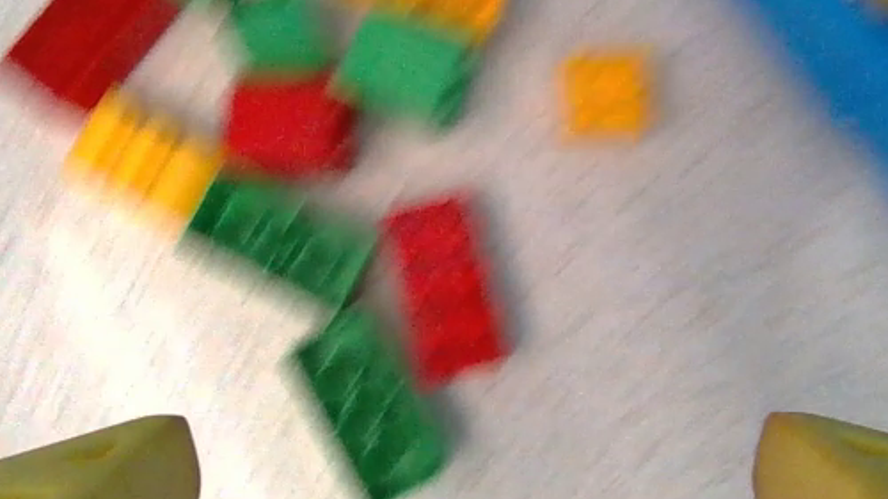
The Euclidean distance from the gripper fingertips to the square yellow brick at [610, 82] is 190 millimeters.
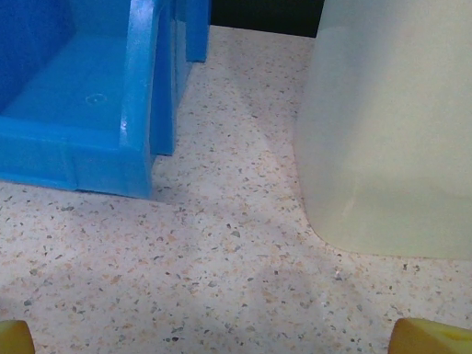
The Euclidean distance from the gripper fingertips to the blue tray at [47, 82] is 284 millimeters.
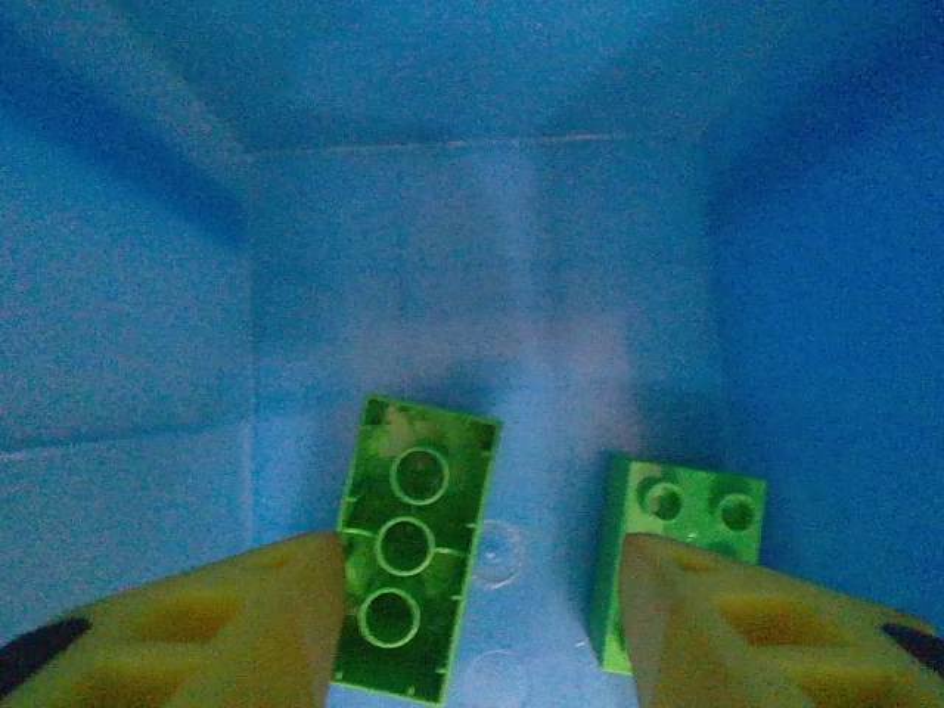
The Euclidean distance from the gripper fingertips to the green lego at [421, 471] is 43 millimeters.
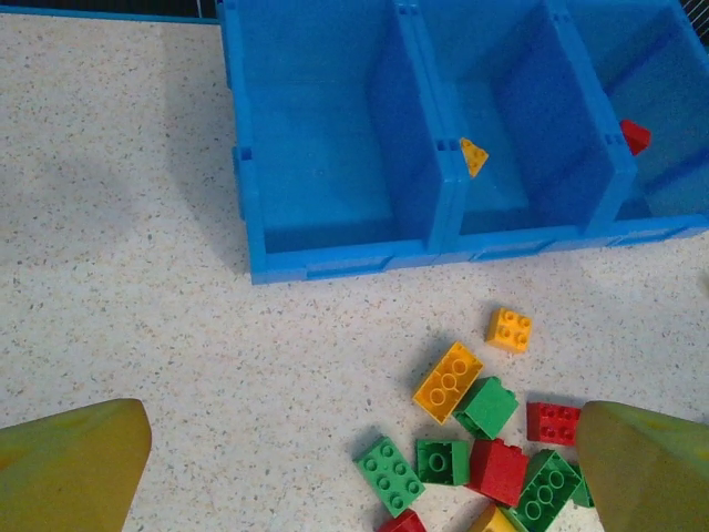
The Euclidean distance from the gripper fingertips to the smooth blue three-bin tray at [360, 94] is 427 millimeters.
